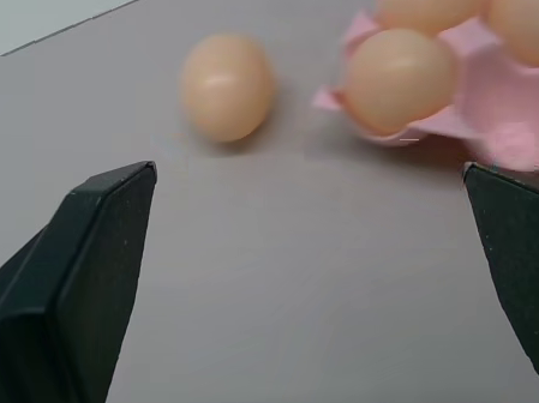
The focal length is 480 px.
is the loose egg thinner than 1 inch across
(yes/no) -> no
what is distance between the loose egg and the carton
Answer in a sentence. -> Measured point to point, the loose egg and the carton are 4.0 inches apart.
Depth reading at the loose egg? Answer in a sentence. -> The loose egg has a depth from the camera of 6.8 inches.
Range to the carton? Answer in a sentence. -> The depth of the carton is 6.4 inches.
